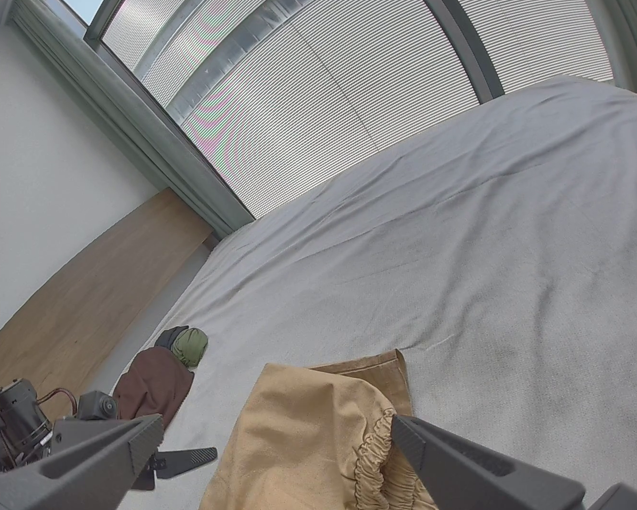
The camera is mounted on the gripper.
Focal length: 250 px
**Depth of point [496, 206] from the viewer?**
about 372 millimeters

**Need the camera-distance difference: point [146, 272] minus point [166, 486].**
about 761 millimeters

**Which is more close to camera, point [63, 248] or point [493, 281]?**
point [493, 281]

